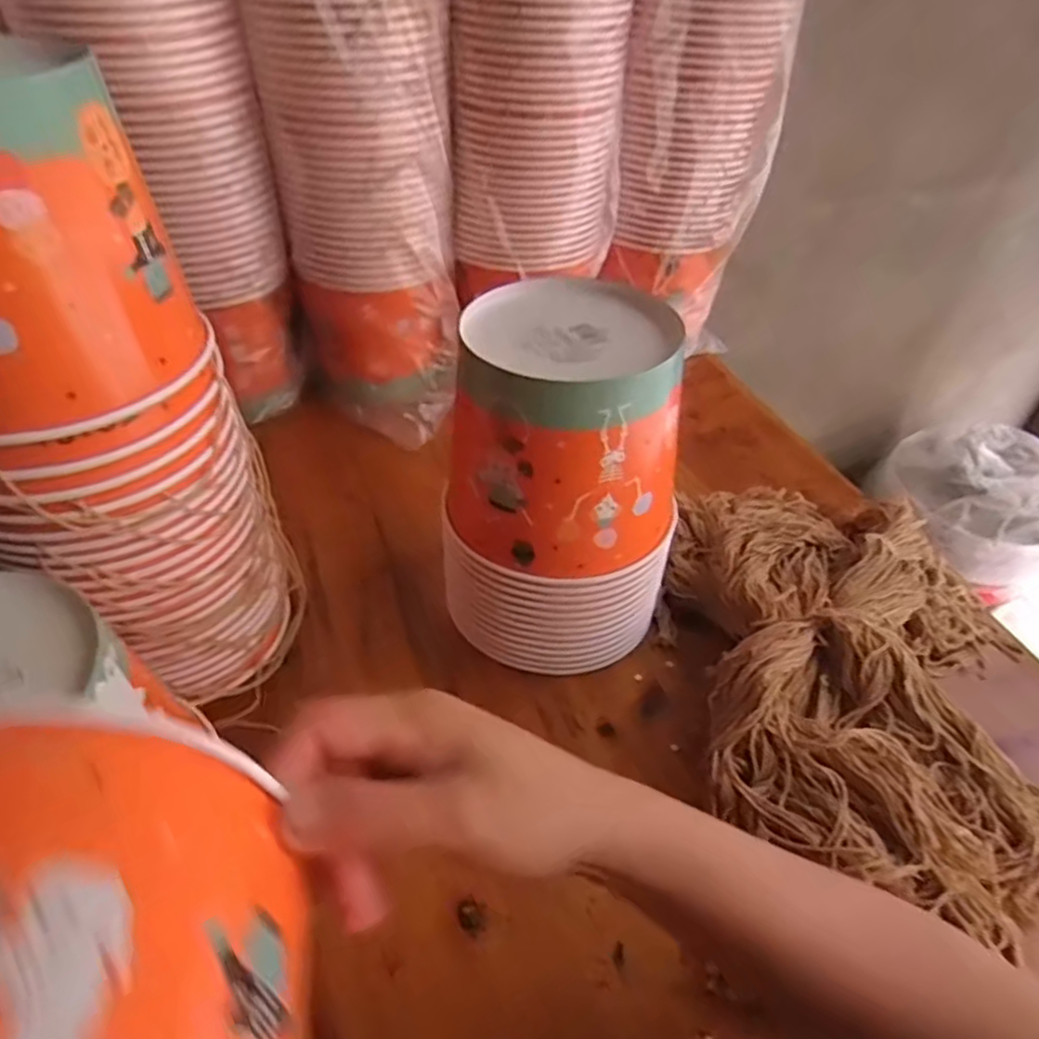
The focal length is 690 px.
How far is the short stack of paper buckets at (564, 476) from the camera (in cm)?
47.1
